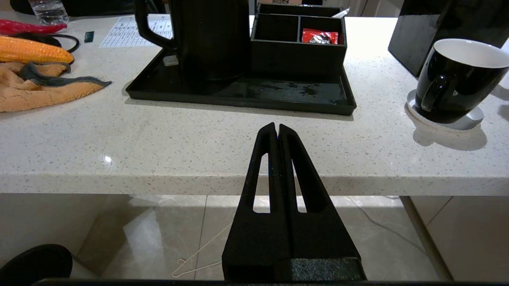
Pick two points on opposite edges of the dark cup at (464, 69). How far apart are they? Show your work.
True span ≈ 12.3 cm
Endpoints: (444, 123), (476, 41)
Span in the image = √((476 - 444)² + (123 - 41)²) = 88 px
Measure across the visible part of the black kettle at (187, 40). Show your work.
True span ≈ 17.1 cm
Endpoints: (148, 40), (249, 40)
Span in the image = 249 - 148 = 101 px
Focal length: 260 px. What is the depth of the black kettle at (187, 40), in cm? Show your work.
Distance = focal length · true span / span in the image = 260 · 17.1 / 101 = 44.0 cm
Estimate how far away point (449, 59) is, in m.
0.32
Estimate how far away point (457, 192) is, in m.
0.32
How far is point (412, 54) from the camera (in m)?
0.50
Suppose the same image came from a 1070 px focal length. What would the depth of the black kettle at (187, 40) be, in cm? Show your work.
Distance = focal length · true span / span in the image = 1070 · 17.1 / 101 = 181.2 cm
